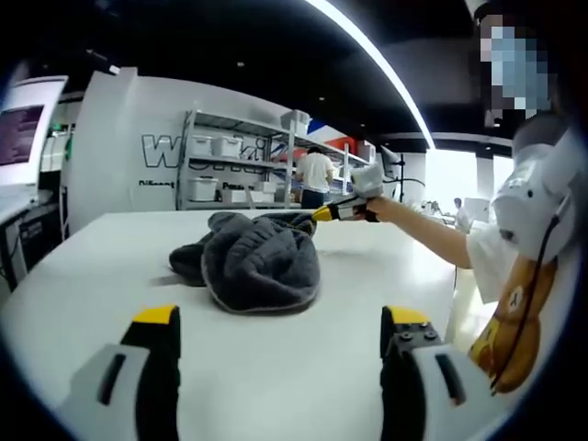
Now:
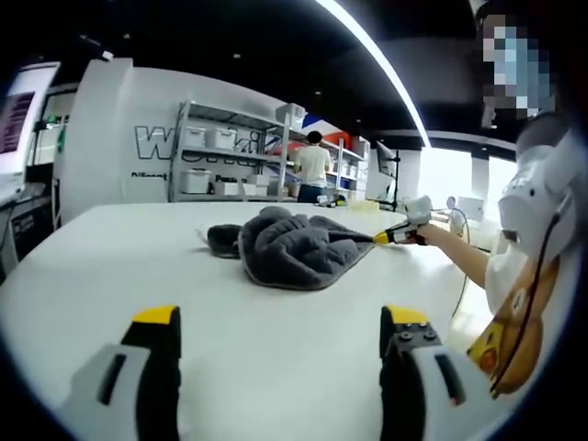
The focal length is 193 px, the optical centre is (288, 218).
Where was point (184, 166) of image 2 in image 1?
[191, 174]
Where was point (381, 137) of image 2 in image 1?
[386, 141]
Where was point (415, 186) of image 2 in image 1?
[422, 189]
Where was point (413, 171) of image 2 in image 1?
[419, 174]
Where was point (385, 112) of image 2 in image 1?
[389, 116]
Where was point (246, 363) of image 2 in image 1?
[253, 355]
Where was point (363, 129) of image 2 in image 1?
[367, 133]
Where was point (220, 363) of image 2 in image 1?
[230, 355]
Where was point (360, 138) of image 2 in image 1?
[365, 142]
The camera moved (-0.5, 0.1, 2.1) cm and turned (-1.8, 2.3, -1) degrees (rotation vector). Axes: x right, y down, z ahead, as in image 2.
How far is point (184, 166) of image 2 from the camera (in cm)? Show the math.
Same point in image 1: (191, 174)
Lens distortion: too large to triangulate
Depth ≈ 243.3 cm
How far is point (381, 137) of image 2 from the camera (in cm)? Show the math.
Same point in image 1: (386, 141)
Lens distortion: too large to triangulate
Depth ≈ 522.3 cm
